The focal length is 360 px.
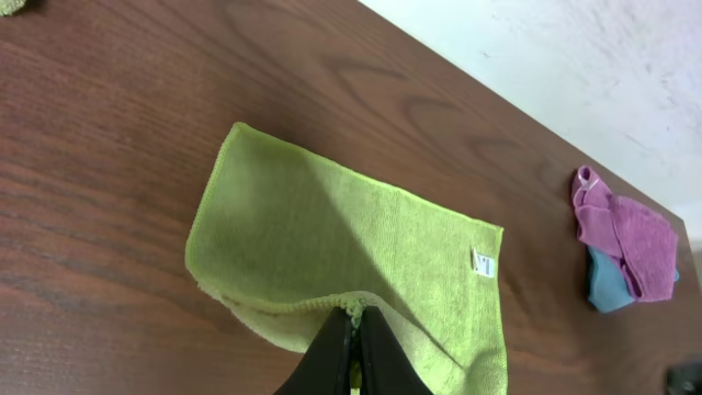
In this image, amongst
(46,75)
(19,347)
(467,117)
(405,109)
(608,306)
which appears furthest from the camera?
(608,306)

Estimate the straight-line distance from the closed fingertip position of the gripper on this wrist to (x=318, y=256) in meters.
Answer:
0.184

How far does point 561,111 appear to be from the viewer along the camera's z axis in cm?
54.0

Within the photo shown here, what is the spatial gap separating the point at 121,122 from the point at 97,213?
62 mm

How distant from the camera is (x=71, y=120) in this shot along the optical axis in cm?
21.6

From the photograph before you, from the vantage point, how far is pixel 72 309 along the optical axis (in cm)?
19.2

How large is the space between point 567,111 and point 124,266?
593mm

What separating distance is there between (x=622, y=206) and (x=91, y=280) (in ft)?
2.119

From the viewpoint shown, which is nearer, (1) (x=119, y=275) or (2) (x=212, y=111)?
(1) (x=119, y=275)

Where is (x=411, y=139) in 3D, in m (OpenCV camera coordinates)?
(0.061, -0.062, 0.376)

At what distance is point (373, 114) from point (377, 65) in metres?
0.063

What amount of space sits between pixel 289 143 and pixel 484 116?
28.8cm

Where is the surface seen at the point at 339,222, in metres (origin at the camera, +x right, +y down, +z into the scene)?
(-0.012, 0.020, 0.296)

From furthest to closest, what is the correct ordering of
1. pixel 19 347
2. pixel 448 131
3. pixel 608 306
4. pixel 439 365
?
pixel 608 306 → pixel 448 131 → pixel 439 365 → pixel 19 347

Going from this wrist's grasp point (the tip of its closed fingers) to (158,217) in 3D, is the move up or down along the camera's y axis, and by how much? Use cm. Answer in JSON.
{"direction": "up", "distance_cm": 2.1}

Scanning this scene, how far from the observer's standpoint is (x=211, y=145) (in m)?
0.259

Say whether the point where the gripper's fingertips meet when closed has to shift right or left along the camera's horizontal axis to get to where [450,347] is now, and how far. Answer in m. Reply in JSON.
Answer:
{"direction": "right", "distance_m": 0.088}

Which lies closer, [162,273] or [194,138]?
[162,273]

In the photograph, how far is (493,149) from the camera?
45.4 cm

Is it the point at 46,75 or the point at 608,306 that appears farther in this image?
the point at 608,306

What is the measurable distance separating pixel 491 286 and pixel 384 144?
0.620 feet

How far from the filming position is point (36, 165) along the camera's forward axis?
7.90 inches

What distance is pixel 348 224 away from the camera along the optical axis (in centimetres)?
30.0

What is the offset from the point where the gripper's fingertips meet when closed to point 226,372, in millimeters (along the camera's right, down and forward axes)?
(-80, 77, 129)

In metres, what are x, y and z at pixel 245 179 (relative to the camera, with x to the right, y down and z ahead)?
(-0.081, -0.014, 0.264)

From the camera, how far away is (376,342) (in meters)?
0.071

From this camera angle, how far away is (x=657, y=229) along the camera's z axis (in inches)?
21.05
